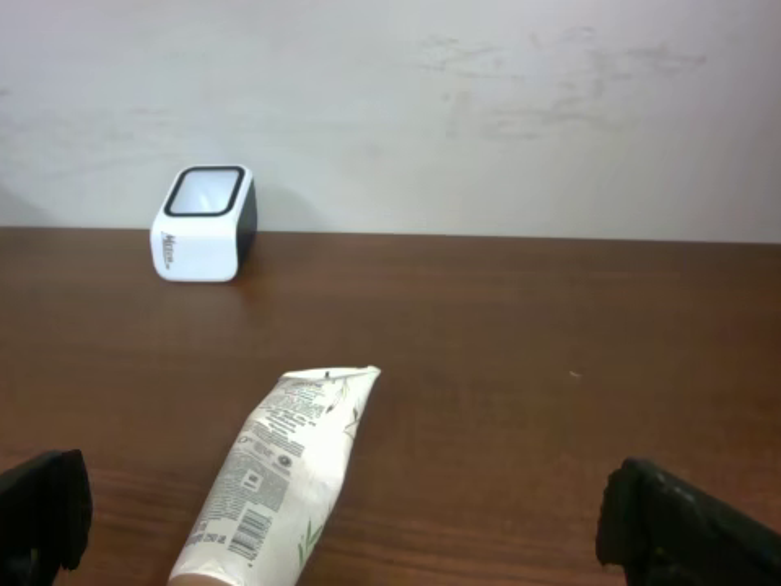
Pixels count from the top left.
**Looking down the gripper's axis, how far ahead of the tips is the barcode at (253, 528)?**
Approx. 100 millimetres.

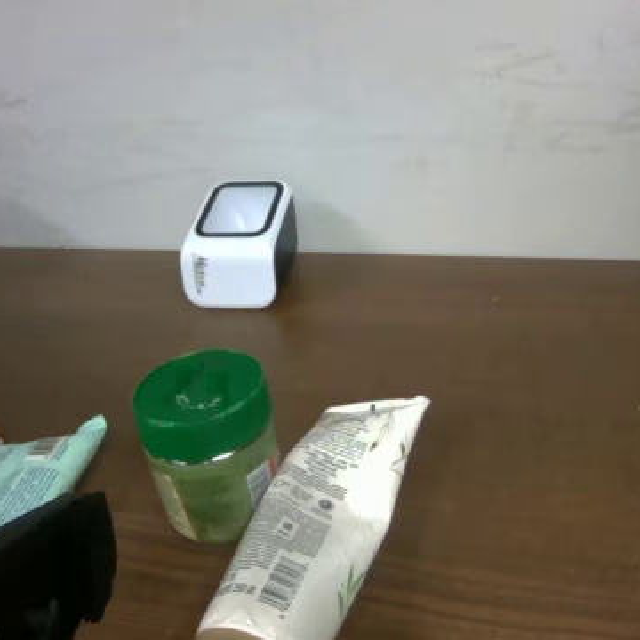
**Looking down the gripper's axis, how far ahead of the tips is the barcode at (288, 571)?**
Approx. 102 millimetres.

